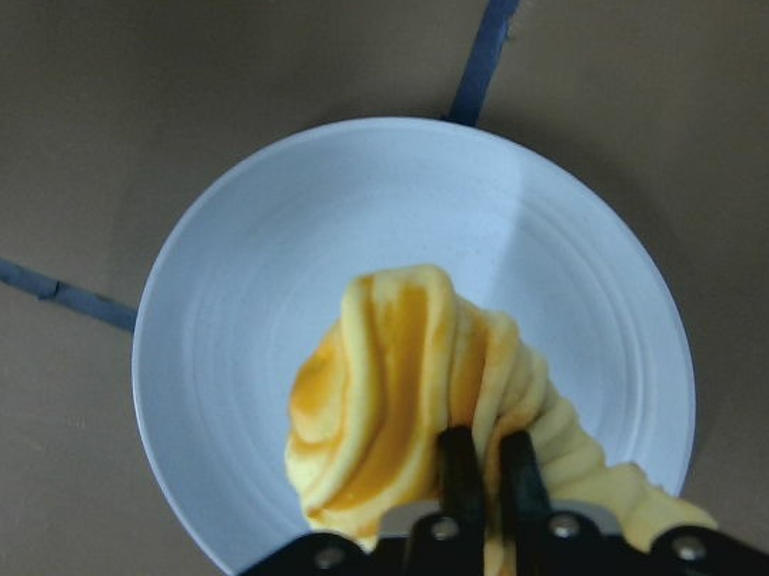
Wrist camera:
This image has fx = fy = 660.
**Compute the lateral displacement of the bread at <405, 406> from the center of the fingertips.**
0.7 inches to the left.

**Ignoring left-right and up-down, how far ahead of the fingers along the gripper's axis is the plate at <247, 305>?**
3.8 inches.

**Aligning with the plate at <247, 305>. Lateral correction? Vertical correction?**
3.4 inches to the left, 0.8 inches up.

